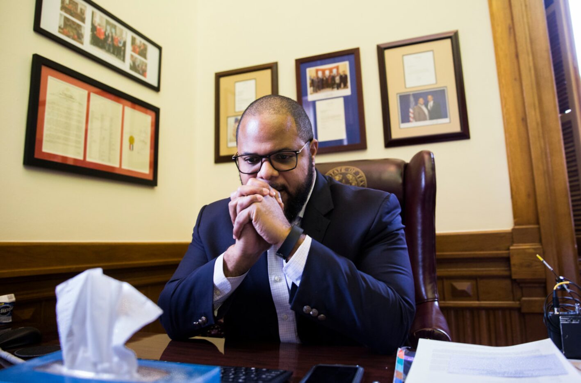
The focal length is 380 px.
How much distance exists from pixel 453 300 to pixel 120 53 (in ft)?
7.36

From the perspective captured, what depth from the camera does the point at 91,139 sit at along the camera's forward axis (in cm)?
182

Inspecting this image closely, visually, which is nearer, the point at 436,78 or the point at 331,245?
the point at 331,245

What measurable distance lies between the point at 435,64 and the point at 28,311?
2364 mm

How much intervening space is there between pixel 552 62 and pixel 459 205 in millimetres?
997

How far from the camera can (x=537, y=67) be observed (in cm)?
207

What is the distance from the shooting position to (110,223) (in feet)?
6.32

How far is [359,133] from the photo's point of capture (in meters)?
2.35

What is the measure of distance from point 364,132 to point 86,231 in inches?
63.2

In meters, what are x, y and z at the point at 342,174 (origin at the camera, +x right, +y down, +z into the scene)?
(0.24, -0.08, 1.78)

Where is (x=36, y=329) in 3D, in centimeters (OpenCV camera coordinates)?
(-68, 37, 102)

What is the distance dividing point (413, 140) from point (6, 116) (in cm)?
197

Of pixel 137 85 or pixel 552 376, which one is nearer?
pixel 552 376

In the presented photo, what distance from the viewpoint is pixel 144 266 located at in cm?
203

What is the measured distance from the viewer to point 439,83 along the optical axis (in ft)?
7.34

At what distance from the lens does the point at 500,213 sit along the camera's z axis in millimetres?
2074

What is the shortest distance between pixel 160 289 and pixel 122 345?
187 centimetres

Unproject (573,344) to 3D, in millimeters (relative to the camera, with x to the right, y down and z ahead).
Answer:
(769, 416, 1040)

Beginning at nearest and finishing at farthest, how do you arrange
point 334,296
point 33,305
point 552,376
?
point 552,376
point 334,296
point 33,305

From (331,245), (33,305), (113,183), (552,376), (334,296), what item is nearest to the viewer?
(552,376)

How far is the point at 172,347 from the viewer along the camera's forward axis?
38.7 inches

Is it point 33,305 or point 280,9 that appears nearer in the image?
point 33,305

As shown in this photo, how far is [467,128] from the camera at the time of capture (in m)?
2.14
